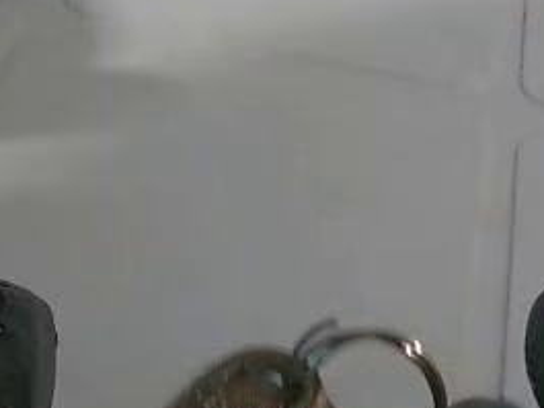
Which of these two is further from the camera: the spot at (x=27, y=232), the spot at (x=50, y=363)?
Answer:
In terms of distance to the camera, between the spot at (x=27, y=232) and the spot at (x=50, y=363) the larger belongs to the spot at (x=27, y=232).
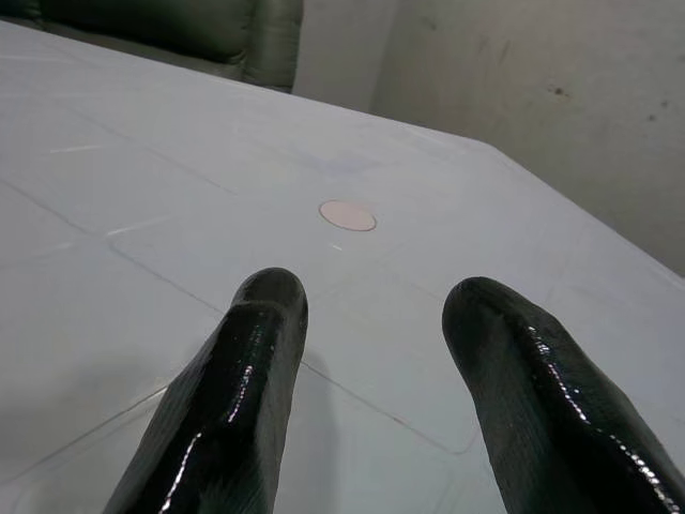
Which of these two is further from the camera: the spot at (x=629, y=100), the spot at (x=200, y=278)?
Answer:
In terms of distance to the camera, between the spot at (x=629, y=100) and the spot at (x=200, y=278) the larger belongs to the spot at (x=629, y=100).
